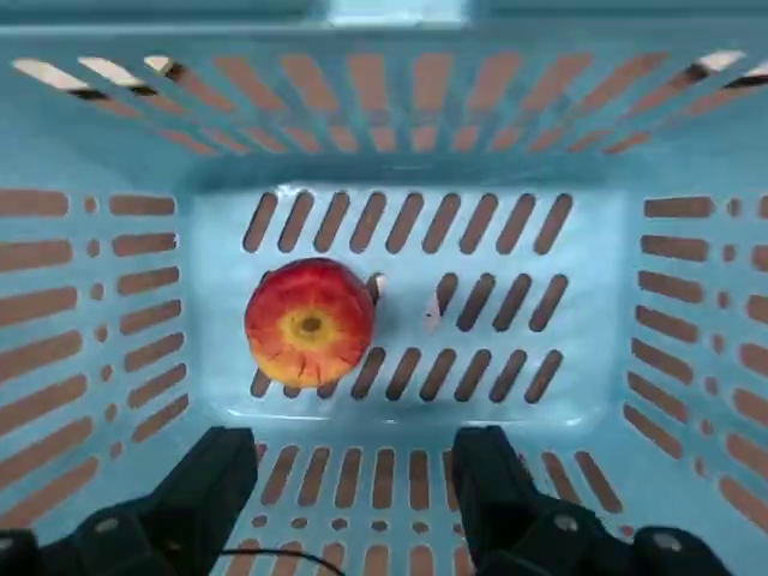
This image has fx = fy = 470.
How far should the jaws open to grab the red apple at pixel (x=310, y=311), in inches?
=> ~2.6 in.
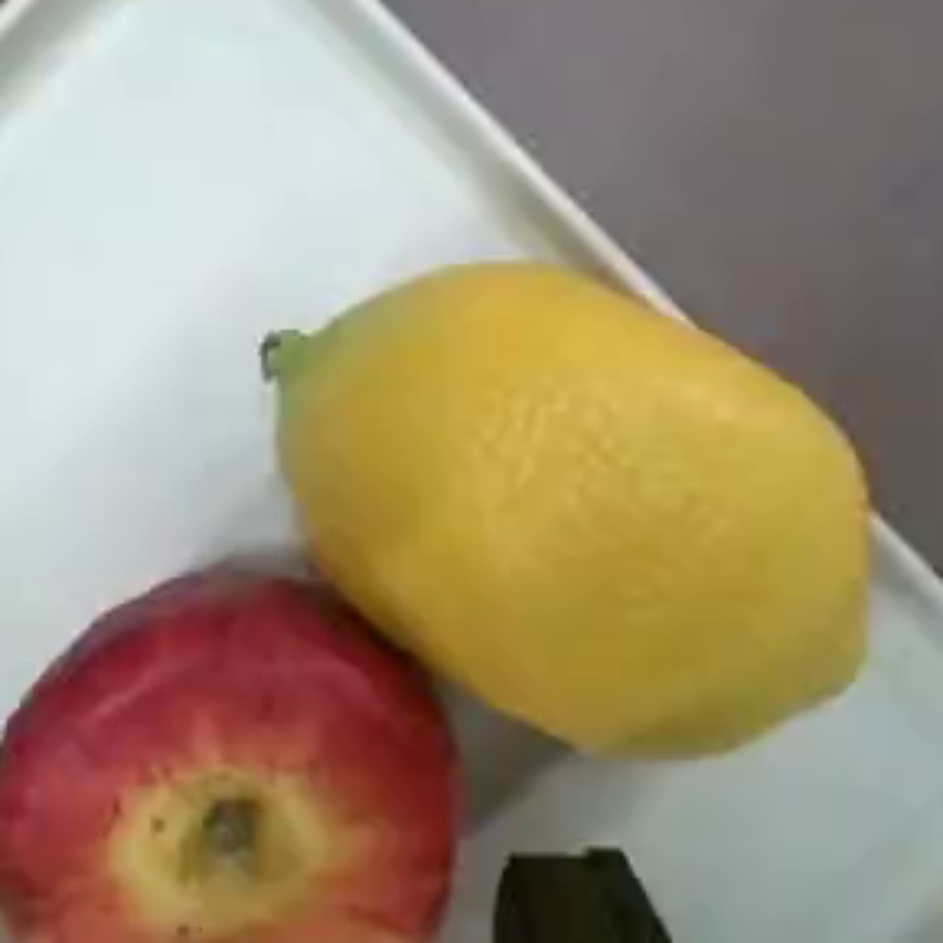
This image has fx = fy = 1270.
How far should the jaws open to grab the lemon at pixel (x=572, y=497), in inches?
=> ~2.1 in.
